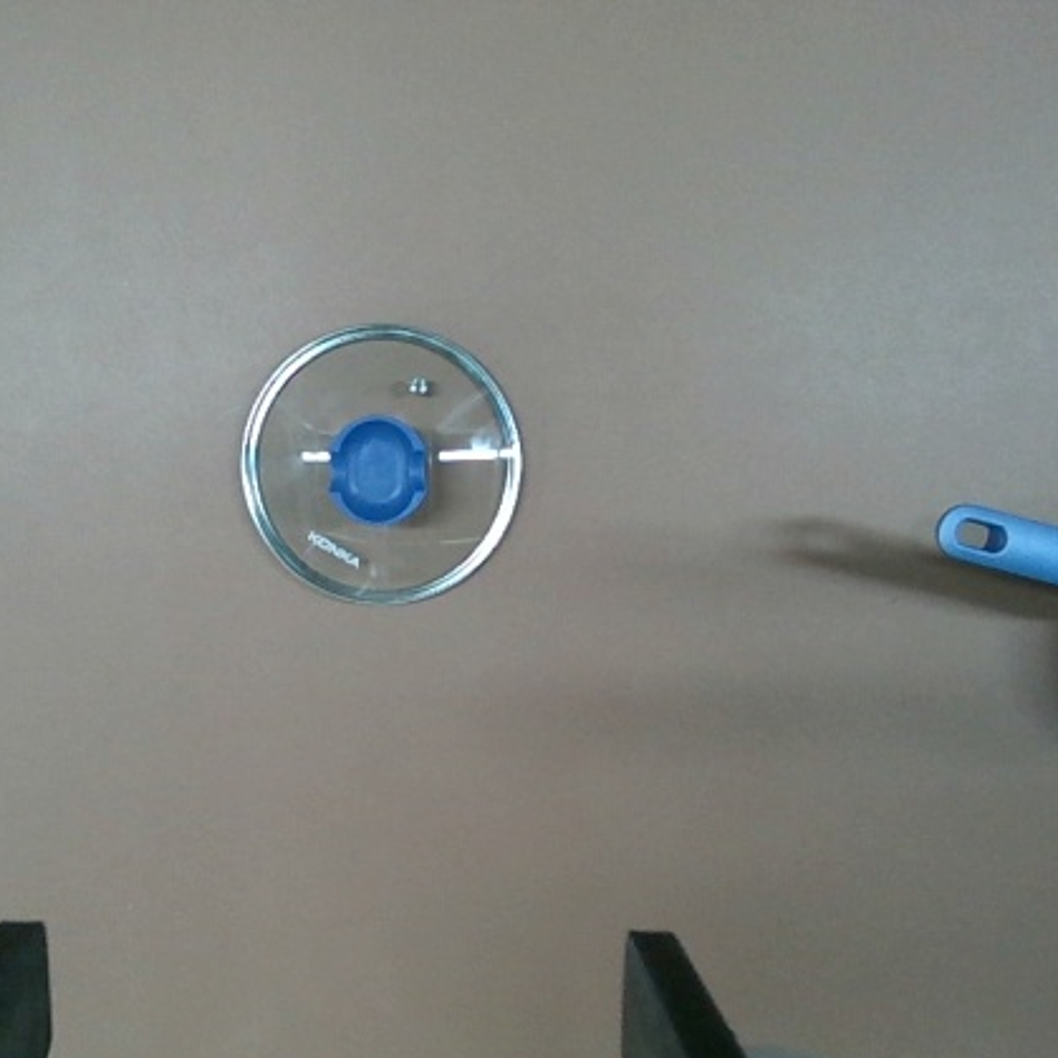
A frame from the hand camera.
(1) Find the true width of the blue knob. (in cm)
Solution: Width-wise, the blue knob comes in at 5.5 cm.
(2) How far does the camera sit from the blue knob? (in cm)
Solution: The camera sees the blue knob at a depth of 55.6 cm.
